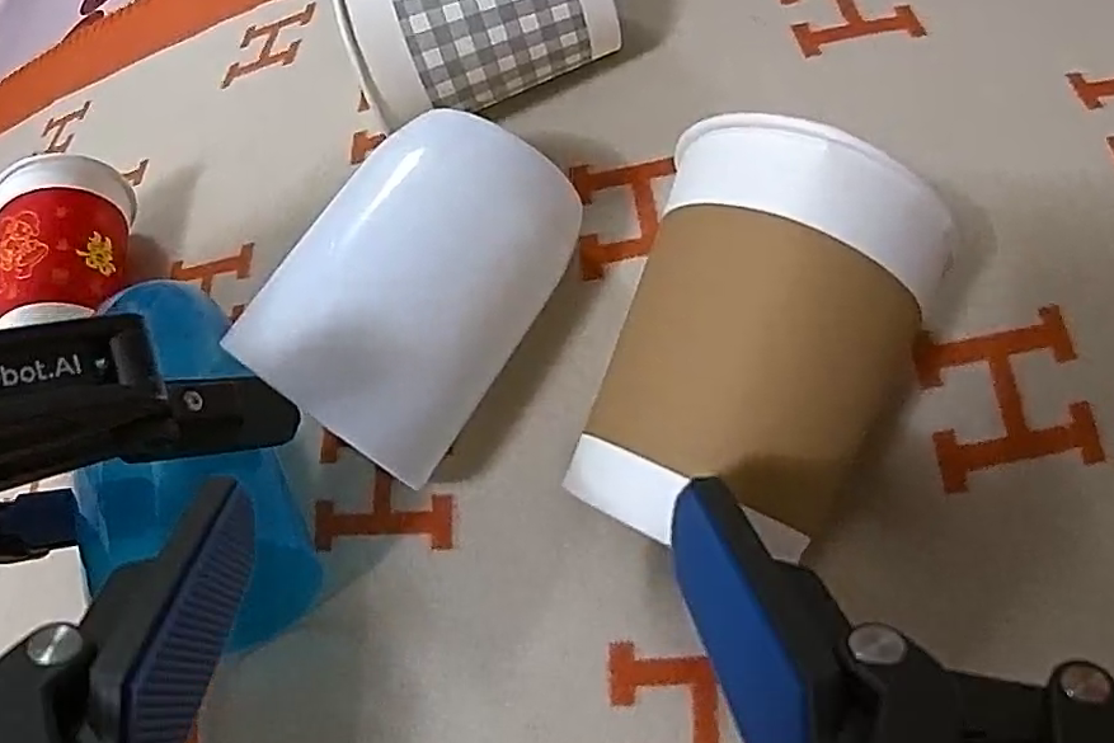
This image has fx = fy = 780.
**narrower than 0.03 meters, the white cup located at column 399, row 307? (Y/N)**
N

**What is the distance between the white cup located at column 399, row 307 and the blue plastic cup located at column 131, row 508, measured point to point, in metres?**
0.085 meters

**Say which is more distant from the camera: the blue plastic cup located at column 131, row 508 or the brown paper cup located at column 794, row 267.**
The blue plastic cup

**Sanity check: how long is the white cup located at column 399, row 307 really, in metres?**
0.092 meters

